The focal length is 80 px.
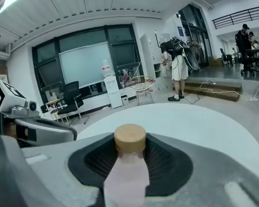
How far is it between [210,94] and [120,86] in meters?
2.495

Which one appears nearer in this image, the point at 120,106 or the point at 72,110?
the point at 72,110

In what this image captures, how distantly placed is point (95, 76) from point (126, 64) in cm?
106.8

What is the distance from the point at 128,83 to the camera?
278.2 cm

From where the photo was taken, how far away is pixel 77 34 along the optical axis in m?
1.997

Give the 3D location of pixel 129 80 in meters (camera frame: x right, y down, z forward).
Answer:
(0.007, -0.791, 2.808)

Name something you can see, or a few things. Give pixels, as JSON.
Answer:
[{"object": "round wooden cap", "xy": [130, 138]}, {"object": "pale pink bottle", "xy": [126, 177]}]

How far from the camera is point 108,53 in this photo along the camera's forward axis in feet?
7.998

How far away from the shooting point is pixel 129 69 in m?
2.734

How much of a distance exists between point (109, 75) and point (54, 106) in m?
2.157

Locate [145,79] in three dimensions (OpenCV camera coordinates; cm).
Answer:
(51.1, -78.5, 269.7)

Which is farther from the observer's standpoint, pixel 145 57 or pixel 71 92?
pixel 145 57

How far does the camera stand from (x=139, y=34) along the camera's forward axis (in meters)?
2.158

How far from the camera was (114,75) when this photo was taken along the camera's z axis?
2.213 meters

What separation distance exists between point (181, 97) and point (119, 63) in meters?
2.137

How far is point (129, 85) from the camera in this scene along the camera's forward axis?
2730 millimetres

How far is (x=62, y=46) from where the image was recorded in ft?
6.563
